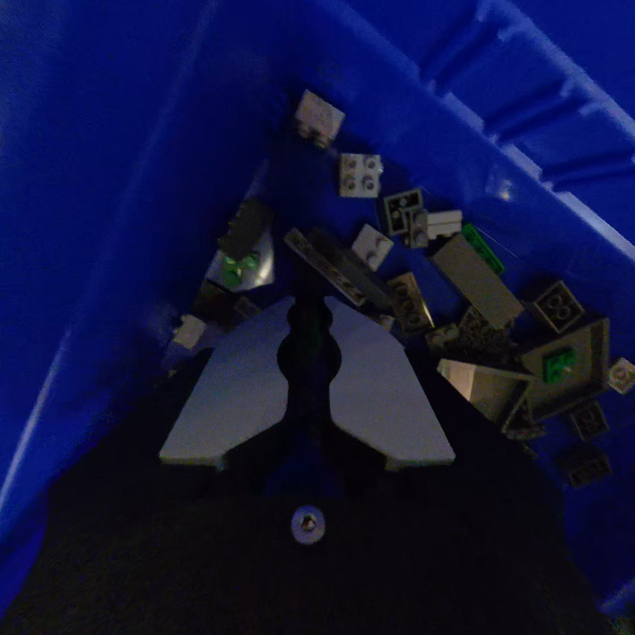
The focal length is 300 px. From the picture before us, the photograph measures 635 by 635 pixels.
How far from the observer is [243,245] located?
11.9 cm

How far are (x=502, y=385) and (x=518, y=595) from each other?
0.129m

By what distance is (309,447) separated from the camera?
172 millimetres

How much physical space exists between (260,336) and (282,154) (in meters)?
0.081

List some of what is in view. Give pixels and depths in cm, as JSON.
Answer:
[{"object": "long dark plate", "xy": [333, 273], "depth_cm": 13.7}]

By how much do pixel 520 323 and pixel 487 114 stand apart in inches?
4.57

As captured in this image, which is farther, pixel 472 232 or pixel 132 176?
pixel 472 232

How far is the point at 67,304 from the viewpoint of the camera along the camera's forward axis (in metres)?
0.061

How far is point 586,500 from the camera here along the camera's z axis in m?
0.188

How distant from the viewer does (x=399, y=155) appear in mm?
123

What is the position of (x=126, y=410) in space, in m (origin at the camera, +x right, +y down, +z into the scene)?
(-0.090, 0.044, 0.136)

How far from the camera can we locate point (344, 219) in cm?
13.8

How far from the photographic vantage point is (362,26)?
76mm

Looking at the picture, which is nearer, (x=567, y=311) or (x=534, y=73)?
(x=534, y=73)

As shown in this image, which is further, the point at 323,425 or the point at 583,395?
the point at 583,395

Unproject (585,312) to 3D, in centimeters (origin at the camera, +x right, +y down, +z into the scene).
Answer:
(14.4, -0.2, 16.2)

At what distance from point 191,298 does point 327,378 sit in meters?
0.081

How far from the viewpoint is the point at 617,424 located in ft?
0.608
